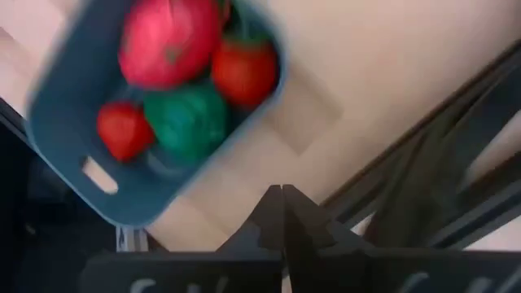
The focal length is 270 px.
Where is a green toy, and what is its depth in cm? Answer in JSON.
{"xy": [185, 111], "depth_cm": 16.1}
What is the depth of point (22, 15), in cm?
21.3
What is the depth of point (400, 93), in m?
0.167
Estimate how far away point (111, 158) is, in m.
0.198
